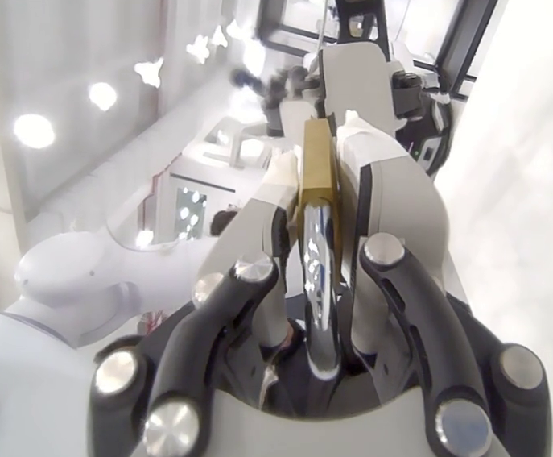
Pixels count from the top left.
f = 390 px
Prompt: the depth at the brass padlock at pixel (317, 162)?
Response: 116 mm

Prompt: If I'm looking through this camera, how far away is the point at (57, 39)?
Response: 3878 mm

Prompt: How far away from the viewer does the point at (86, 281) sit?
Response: 487 mm

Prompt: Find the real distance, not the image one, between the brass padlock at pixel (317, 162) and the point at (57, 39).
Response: 4747 mm

